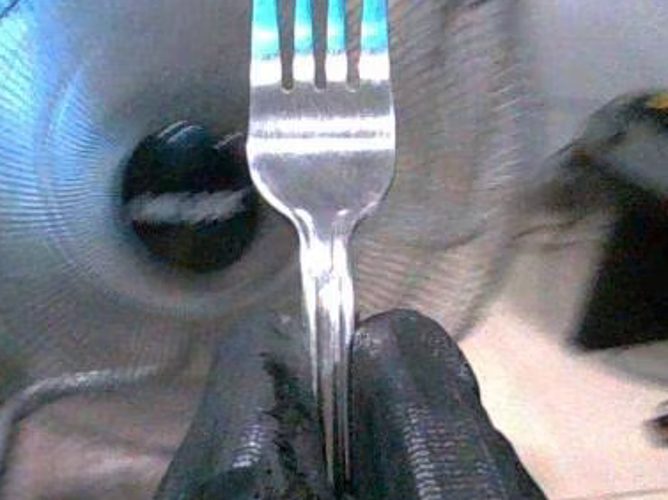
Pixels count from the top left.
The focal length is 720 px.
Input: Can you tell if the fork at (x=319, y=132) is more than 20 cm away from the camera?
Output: No
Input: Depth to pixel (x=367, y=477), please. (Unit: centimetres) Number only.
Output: 6.8
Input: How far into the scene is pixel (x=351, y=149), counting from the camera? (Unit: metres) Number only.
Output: 0.117
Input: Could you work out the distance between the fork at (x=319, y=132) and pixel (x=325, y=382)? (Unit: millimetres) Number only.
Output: 46
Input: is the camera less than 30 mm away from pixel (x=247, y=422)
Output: No
